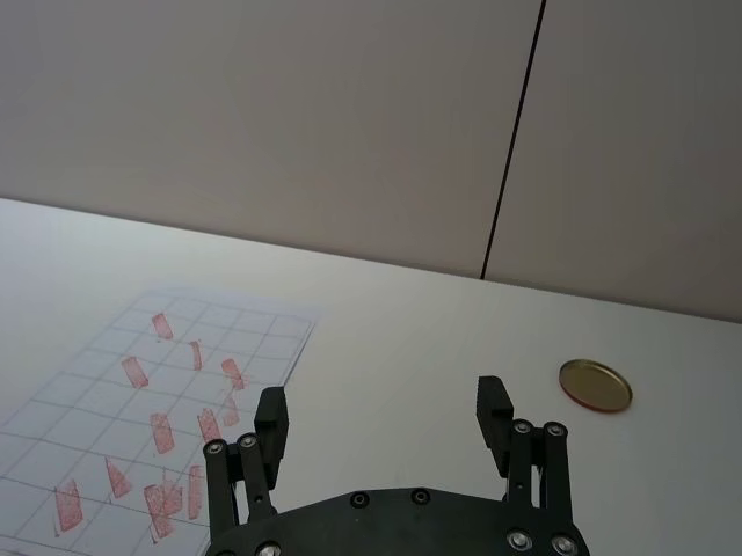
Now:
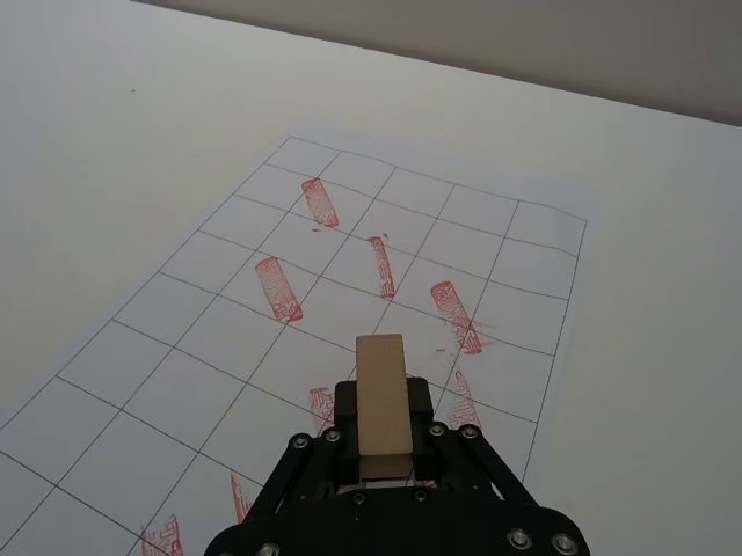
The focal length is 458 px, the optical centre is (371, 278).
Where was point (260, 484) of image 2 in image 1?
[120, 463]
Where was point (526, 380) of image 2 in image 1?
hidden
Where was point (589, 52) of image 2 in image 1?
[318, 238]
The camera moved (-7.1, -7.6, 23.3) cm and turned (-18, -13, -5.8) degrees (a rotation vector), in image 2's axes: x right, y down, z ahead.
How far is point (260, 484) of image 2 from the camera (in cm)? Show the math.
In image 1: (120, 463)
Lens distortion: small
With the camera's turn undone = (120, 463) rotated by (18, 13, 5.8) degrees = (245, 284)
Shift in y = 284 - 484 = -200 px
Pixels from centre = 284 - 278 = 6 px
Depth = (focal length * move down - pixels from centre * move ahead) / shift = (458 * (-7.6) - 6 * 23.3) / (-200) = (-3480.8 - 139.8) / (-200) = -3620.6 / (-200) = 18.1 cm
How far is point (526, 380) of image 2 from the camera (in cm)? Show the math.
In image 1: hidden, so can't triangulate
Depth ≈ 20.4 cm
